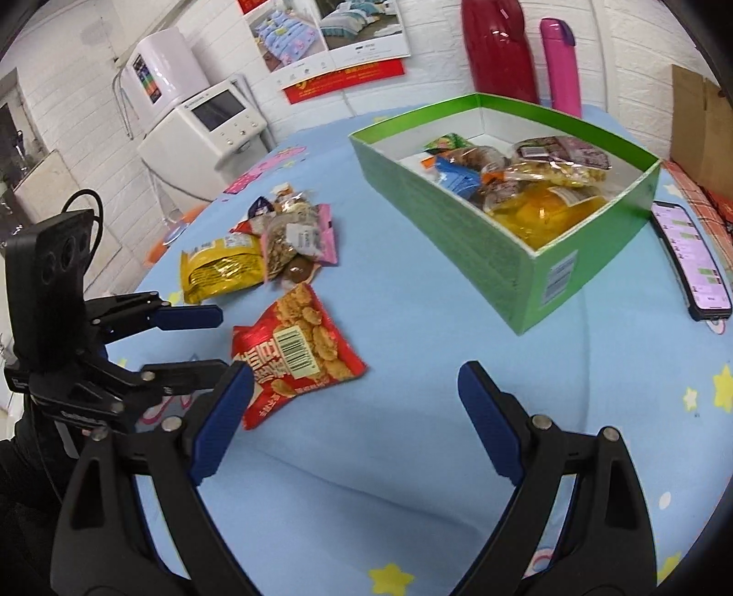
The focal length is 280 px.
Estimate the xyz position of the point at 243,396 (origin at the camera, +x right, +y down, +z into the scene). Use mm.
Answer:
(-42, 41, 96)

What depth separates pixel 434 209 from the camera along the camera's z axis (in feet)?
0.62

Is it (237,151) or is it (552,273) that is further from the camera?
(237,151)

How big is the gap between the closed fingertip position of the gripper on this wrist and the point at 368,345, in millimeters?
60

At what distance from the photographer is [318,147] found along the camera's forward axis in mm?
552

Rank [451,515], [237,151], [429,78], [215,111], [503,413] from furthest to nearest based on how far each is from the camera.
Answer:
[237,151]
[215,111]
[429,78]
[451,515]
[503,413]

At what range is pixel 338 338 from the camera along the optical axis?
180 mm

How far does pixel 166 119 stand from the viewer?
56.8cm

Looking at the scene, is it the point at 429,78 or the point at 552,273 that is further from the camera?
the point at 429,78

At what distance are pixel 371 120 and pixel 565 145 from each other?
1.705ft

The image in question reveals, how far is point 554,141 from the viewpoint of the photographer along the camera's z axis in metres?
0.17

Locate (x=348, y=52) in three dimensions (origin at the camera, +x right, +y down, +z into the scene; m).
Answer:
(-0.012, -0.555, 0.493)

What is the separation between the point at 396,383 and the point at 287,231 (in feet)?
0.53

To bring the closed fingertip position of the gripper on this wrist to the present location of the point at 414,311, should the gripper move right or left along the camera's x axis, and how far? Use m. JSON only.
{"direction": "right", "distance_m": 0.041}

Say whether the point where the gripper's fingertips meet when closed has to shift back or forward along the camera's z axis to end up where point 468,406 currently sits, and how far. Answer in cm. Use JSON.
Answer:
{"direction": "back", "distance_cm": 3.3}

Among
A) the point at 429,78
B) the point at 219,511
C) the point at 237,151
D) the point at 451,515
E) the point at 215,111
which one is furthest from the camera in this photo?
the point at 237,151

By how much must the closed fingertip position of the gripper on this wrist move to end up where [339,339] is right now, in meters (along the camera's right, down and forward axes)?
(-0.010, -0.004, 0.051)

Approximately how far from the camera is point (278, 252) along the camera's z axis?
24.8 centimetres

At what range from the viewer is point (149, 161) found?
2.455 feet

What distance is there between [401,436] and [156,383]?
0.14m

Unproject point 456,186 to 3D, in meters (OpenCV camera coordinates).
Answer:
(0.082, -0.081, 0.205)

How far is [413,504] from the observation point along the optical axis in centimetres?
11.1

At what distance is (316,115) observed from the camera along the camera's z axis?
2.273ft

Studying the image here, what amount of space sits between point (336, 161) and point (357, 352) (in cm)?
36.6

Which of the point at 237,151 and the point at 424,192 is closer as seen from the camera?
the point at 424,192

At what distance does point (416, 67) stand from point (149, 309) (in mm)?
676

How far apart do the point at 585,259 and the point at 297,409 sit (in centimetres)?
20.7
